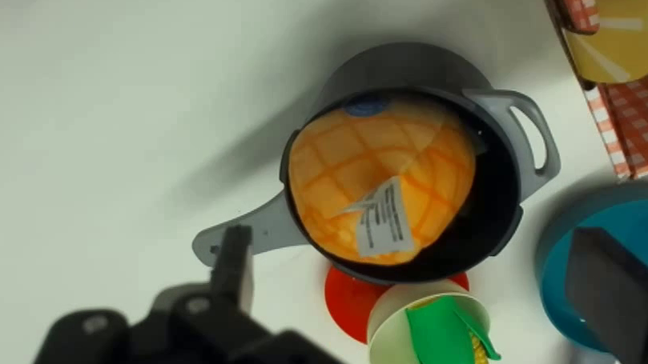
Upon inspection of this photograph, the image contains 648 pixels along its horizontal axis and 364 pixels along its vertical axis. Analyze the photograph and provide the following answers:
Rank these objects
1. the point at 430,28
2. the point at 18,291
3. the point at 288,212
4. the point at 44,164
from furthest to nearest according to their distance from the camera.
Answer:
the point at 18,291, the point at 44,164, the point at 430,28, the point at 288,212

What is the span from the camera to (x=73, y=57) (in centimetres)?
36.9

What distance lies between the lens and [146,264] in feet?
1.42

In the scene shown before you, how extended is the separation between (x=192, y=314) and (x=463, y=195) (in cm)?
19.5

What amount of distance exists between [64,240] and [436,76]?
304 millimetres

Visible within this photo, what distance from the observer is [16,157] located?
40.4cm

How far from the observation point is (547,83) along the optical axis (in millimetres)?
348

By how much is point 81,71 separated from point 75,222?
11.5 centimetres

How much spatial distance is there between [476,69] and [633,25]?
0.11 meters

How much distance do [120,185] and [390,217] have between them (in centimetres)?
25.0

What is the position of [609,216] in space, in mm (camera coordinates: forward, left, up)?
(355, -167, -20)

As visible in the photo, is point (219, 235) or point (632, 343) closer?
point (632, 343)

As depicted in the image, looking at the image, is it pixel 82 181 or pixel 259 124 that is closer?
pixel 259 124

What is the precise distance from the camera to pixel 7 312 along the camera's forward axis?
0.47m

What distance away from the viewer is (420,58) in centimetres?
29.6

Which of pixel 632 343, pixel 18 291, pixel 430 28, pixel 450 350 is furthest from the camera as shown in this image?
pixel 18 291

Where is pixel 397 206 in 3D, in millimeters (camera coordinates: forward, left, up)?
(223, -28, -9)

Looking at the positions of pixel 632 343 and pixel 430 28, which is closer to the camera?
pixel 632 343

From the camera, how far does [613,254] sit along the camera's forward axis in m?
0.14

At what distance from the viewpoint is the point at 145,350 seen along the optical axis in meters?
0.11

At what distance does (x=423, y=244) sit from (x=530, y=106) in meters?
0.08

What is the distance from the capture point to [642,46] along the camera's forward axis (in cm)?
21.6

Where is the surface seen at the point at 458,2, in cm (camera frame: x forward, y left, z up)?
(33.4, -7.6, 10.1)
